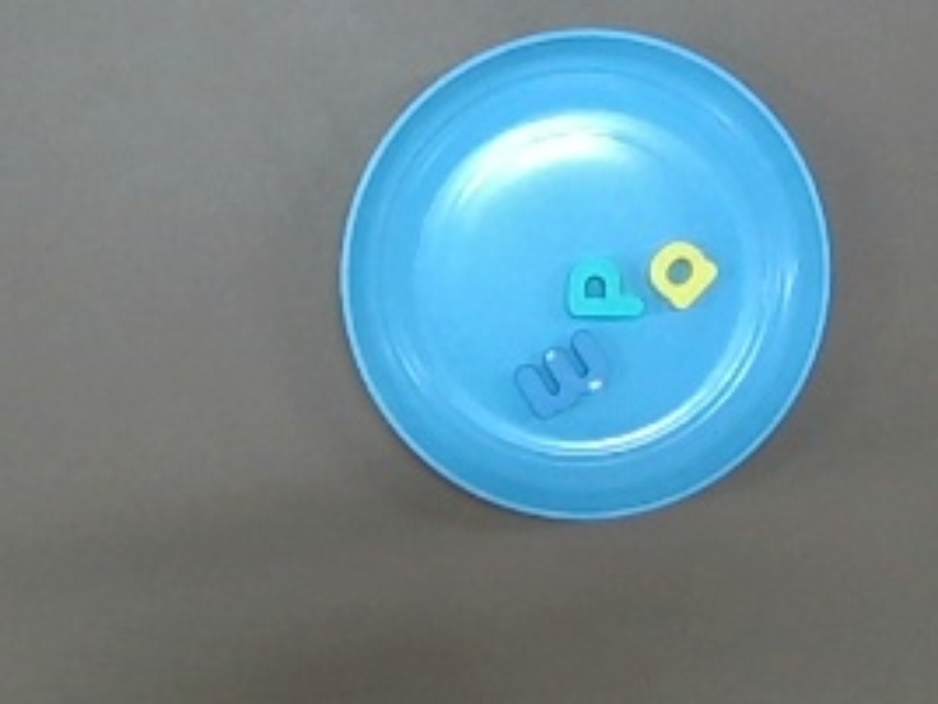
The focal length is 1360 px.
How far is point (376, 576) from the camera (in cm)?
57.3
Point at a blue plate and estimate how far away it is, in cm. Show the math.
Location: (456, 362)
Endpoints: (527, 514), (647, 35)
Size in the image = sqrt((647 - 527)^2 + (514 - 35)^2) = 494 px
Physical size: about 19.9 cm
Depth = focal length * physical size / size in the image = 1360 * 19.9 / 494 = 54.8 cm
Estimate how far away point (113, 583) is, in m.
0.570
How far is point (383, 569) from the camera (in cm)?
57.3
